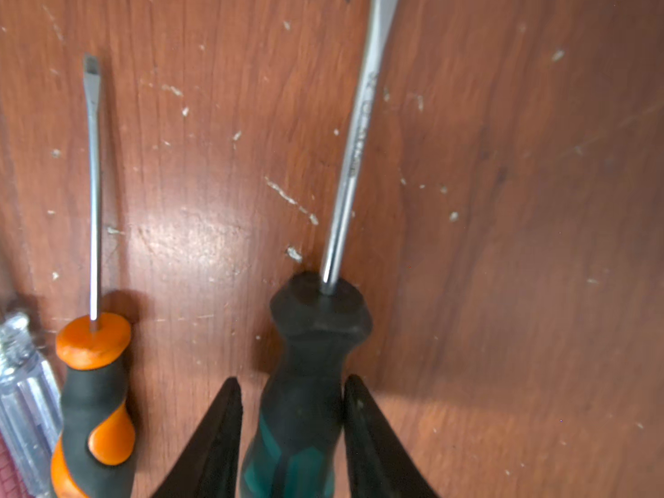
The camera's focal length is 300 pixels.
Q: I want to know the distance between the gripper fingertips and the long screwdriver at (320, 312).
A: 3.3 cm
